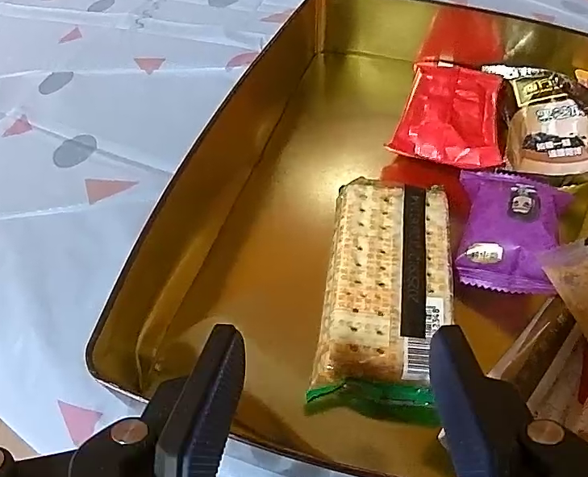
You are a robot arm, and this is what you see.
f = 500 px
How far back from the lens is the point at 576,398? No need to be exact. The point at 576,398 sits about 16 centimeters away.
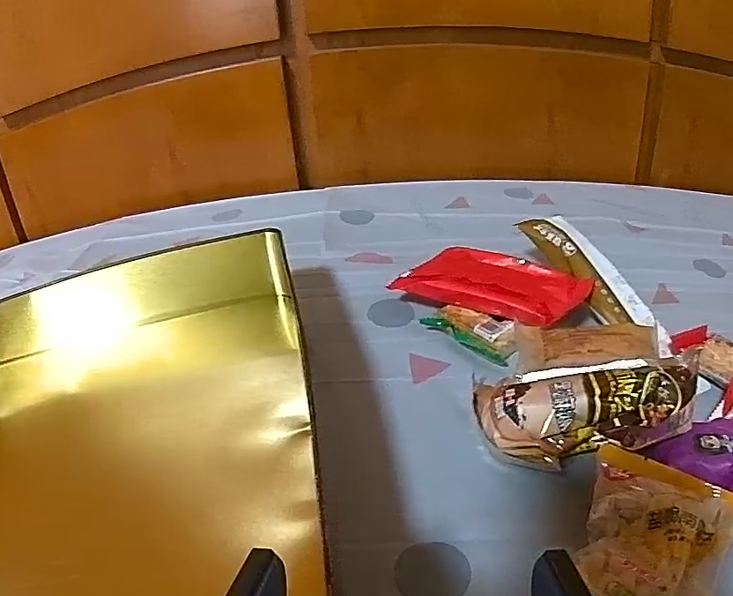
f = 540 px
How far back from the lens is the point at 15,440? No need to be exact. The point at 15,440 sits about 28 centimeters away.
